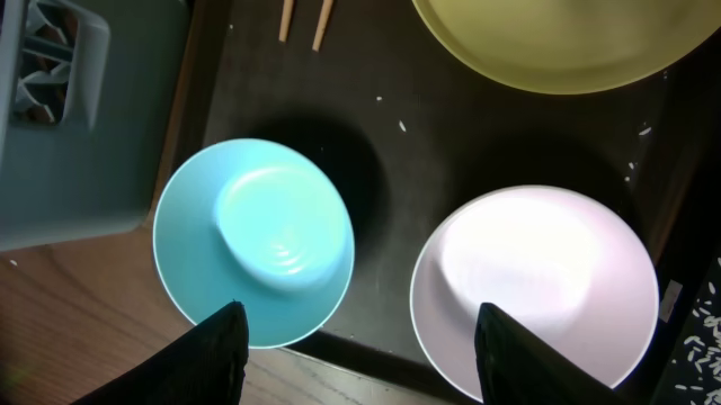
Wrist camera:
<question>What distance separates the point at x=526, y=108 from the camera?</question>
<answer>~21.8cm</answer>
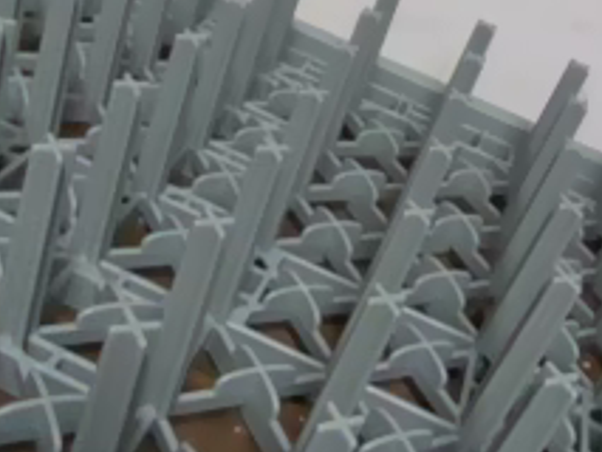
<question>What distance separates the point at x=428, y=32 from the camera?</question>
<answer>~59.7cm</answer>
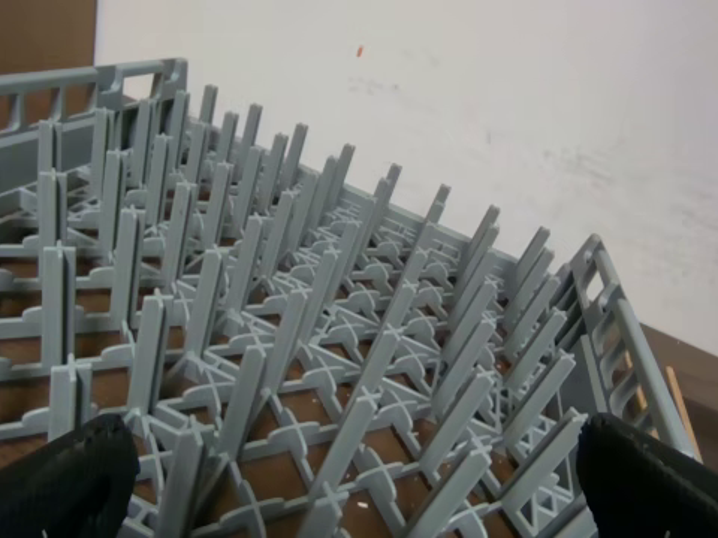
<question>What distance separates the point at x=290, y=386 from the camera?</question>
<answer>~30.8cm</answer>
